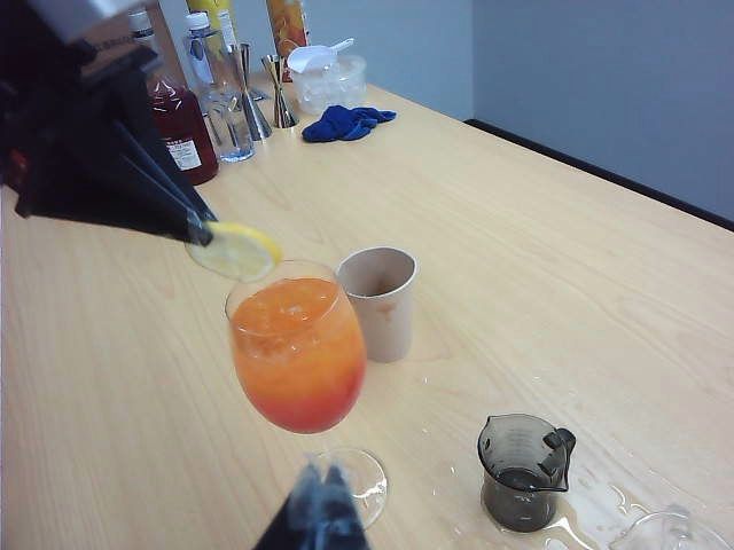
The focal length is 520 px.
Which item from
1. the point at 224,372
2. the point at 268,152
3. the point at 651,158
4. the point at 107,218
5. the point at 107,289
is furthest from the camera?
the point at 651,158

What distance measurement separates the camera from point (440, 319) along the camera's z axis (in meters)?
0.548

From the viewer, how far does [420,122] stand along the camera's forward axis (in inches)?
38.33

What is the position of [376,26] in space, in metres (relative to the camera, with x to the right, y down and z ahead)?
(0.013, -0.994, 2.112)

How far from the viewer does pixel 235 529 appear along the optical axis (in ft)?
1.293

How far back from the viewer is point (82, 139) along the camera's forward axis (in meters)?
0.230

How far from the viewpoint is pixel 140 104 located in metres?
0.261

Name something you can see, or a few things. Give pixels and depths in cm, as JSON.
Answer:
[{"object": "blue cloth", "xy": [345, 120], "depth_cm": 96.2}]

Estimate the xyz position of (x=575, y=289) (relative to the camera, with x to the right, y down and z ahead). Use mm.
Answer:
(215, 17, 558)

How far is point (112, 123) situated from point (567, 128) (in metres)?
2.119

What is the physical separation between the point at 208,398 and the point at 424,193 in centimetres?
42.3

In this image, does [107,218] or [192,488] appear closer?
[107,218]

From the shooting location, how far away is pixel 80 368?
554 mm

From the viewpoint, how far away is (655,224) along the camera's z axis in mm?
632

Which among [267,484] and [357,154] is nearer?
[267,484]

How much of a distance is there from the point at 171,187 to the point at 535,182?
594 mm

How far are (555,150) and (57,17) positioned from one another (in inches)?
88.20

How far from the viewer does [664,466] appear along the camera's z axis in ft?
1.285
